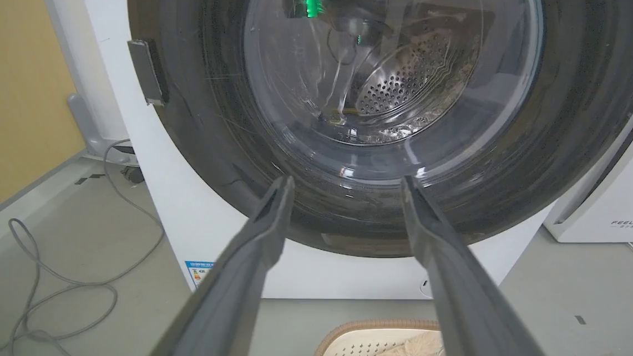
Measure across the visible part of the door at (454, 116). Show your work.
True size: about 48.8 cm
Edges: (158, 116), (629, 116)
Size in the image = 629 - 158 = 471 px
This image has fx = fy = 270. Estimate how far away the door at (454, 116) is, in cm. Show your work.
Distance = focal length * true size / size in the image = 270 * 48.8 / 471 = 28.0 cm
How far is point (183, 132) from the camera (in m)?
0.29
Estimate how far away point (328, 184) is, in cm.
36.1
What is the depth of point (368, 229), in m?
0.37
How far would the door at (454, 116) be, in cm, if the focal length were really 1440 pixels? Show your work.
Distance = focal length * true size / size in the image = 1440 * 48.8 / 471 = 149.2 cm
